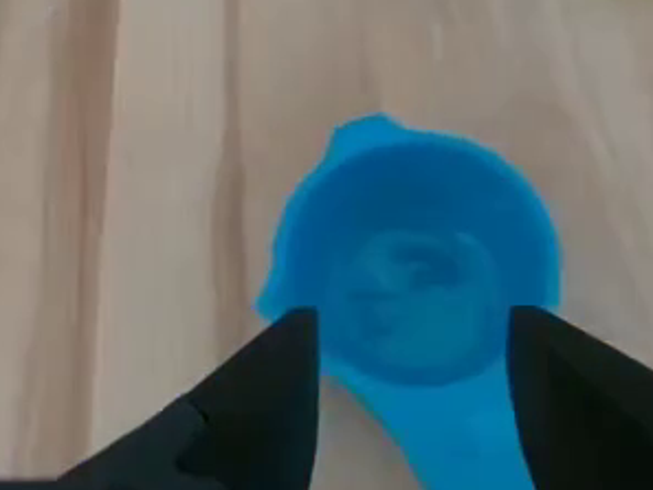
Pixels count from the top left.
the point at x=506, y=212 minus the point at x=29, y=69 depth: -3.1 inches
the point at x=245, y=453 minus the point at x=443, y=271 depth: -5.9 inches
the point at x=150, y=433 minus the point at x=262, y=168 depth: -6.8 inches
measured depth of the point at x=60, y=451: 8.3 inches
